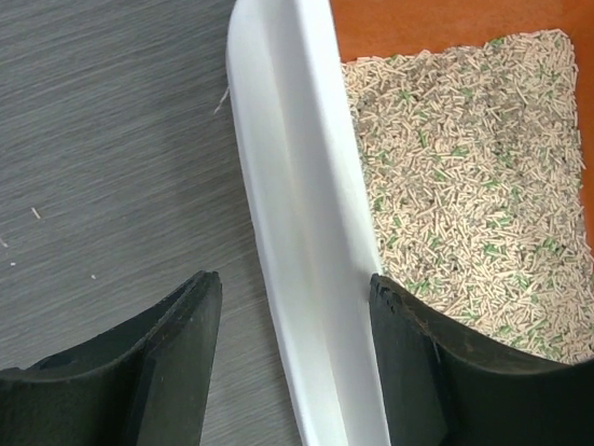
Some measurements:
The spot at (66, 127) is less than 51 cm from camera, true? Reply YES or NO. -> YES.
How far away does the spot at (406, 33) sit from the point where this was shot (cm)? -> 28.0 cm.
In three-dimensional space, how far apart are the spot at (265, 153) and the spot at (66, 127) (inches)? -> 7.3 in.
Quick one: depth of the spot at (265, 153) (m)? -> 0.196 m.
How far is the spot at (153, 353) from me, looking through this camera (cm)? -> 8.0 cm.
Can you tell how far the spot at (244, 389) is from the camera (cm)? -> 31.8 cm.
